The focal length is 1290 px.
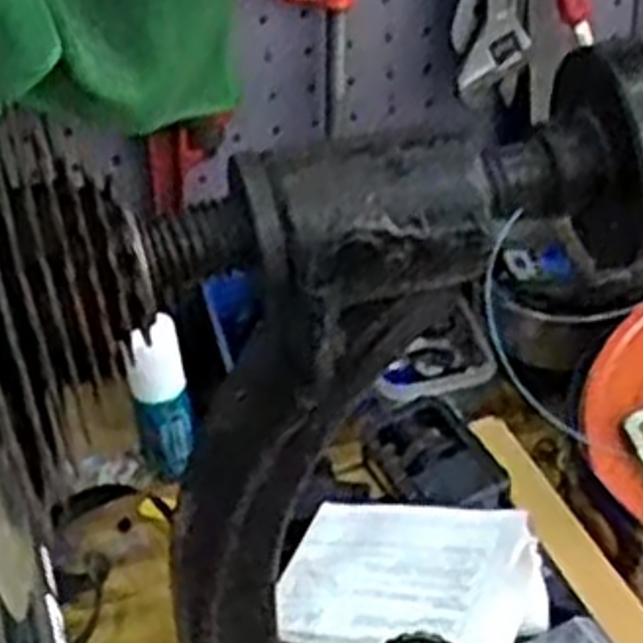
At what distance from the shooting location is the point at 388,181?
0.311m

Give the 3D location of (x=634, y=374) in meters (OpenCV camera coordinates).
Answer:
(0.221, 0.038, 0.903)

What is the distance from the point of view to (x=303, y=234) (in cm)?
30.6

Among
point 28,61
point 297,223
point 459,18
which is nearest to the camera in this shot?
point 297,223

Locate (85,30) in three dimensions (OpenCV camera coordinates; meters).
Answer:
(-0.144, -0.178, 0.809)

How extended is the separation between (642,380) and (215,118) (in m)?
0.357

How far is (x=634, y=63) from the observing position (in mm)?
319

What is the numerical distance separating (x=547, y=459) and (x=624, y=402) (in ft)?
0.280

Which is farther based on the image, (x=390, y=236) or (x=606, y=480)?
(x=606, y=480)

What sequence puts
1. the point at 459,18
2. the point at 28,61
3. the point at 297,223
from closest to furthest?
the point at 297,223
the point at 28,61
the point at 459,18

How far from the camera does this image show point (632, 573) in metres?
0.840

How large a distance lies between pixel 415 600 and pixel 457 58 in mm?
415

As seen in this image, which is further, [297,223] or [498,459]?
[498,459]

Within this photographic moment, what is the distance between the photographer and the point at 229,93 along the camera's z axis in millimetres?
924

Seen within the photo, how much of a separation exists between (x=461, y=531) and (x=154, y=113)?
34.0 cm

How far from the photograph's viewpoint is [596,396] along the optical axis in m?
0.889

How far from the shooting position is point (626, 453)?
0.860 meters

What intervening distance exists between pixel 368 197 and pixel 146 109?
0.567m

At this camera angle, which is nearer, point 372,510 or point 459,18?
point 372,510

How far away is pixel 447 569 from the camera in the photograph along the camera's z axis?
0.733 m

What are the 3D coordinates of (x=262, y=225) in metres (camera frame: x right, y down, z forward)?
(-0.014, -0.023, 0.305)

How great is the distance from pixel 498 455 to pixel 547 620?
5.43 inches

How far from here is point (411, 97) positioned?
3.190 feet
